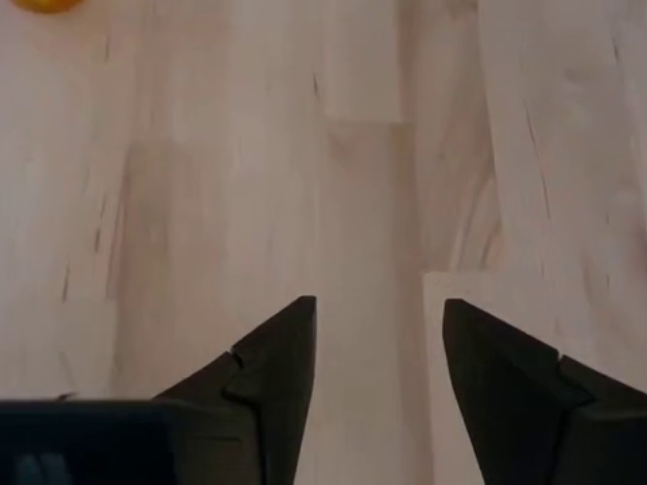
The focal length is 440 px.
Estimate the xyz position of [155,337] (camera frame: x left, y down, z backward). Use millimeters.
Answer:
(71, 40, -188)

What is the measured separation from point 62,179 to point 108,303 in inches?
2.31

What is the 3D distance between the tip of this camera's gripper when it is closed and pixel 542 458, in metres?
0.05

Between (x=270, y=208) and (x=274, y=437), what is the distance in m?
0.15

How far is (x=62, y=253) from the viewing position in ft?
0.62

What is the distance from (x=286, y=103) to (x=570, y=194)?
0.17 metres

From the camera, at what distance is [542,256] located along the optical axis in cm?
22.7

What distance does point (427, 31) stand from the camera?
248 millimetres

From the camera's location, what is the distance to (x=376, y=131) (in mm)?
227

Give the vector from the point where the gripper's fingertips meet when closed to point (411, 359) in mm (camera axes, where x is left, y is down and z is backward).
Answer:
(-26, 35, -94)

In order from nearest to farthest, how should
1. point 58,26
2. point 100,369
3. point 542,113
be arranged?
point 100,369 < point 58,26 < point 542,113

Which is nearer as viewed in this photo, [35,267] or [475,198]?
[35,267]

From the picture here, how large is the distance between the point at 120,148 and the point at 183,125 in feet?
0.10

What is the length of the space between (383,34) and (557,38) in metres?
0.12

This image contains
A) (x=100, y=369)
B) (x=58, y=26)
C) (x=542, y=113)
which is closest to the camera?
(x=100, y=369)

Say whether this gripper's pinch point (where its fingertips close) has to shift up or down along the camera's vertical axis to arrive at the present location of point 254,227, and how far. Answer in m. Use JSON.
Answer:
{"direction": "up", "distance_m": 0.027}

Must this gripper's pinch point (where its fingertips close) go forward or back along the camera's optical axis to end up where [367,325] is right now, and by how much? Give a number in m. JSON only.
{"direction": "forward", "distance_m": 0.095}

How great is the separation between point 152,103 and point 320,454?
178 mm

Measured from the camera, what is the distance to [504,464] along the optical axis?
7.3 cm

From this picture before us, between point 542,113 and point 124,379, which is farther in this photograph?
point 542,113

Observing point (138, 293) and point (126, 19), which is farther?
point (126, 19)

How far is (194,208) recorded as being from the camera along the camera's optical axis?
0.664ft

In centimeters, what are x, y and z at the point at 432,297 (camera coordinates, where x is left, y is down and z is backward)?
(-5.3, 2.7, -21.2)

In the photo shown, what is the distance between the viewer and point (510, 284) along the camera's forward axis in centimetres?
22.0

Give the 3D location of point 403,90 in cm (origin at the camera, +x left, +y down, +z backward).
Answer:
(-4.4, -8.3, -23.6)

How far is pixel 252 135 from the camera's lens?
0.21 meters

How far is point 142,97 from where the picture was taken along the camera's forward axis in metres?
0.21
